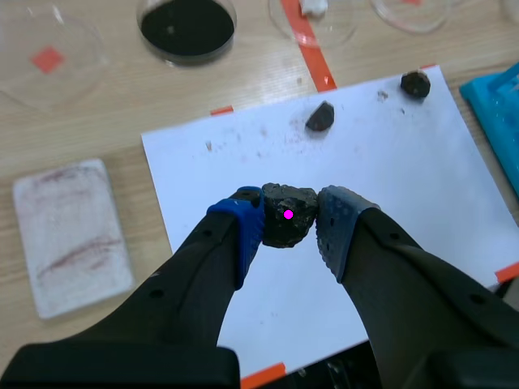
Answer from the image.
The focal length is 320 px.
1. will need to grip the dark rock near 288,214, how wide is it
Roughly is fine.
roughly 2 cm
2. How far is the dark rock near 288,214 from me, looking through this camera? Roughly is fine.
roughly 14 cm
